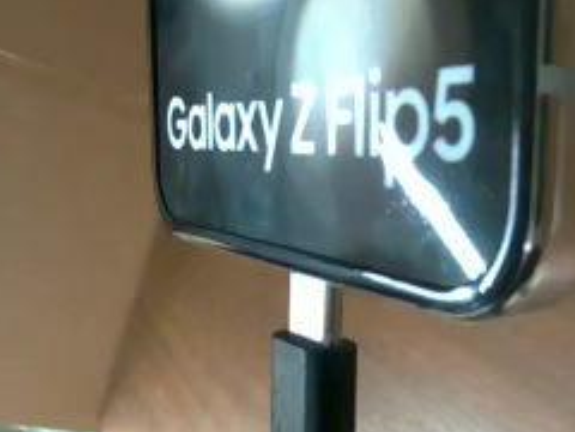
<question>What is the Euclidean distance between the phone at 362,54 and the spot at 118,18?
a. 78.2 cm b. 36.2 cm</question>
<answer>a. 78.2 cm</answer>
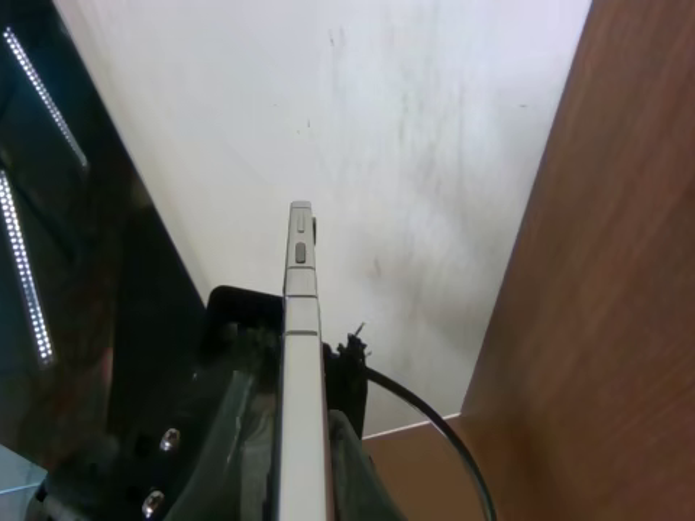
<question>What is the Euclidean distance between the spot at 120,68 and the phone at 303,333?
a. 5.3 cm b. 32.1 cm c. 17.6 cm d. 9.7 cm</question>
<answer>b. 32.1 cm</answer>
